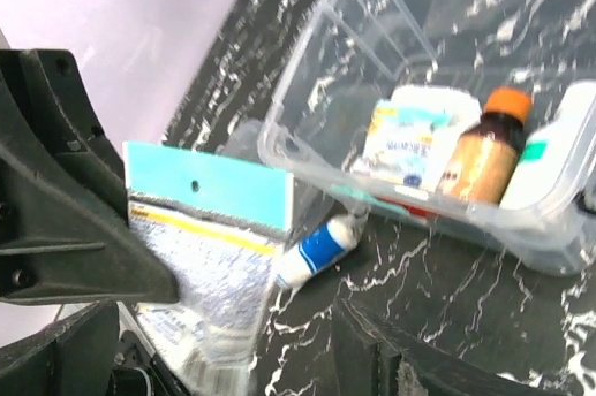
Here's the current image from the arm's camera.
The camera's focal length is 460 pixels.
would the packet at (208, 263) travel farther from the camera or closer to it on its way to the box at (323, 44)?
Farther

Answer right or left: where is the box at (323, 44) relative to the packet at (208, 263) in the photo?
Right

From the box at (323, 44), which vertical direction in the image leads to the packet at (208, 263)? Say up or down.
Down

